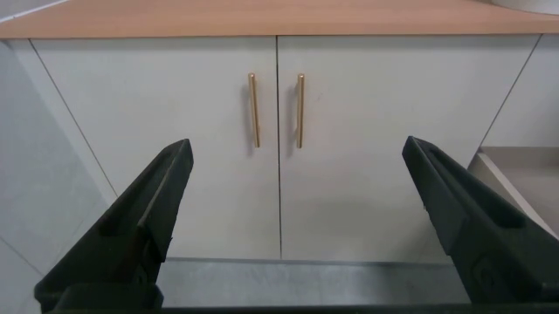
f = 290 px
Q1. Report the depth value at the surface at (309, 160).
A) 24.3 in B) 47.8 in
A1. A

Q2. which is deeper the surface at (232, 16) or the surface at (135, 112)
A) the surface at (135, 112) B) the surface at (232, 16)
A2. A

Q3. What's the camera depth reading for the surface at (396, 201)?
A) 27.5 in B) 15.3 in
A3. A

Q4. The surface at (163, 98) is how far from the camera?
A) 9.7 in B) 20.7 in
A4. B

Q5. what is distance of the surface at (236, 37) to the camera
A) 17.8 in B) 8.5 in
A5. A

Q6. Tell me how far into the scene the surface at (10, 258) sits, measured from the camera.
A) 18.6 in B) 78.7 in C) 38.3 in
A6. A

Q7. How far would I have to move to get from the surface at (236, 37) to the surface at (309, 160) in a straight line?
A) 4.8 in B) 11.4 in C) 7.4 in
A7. B

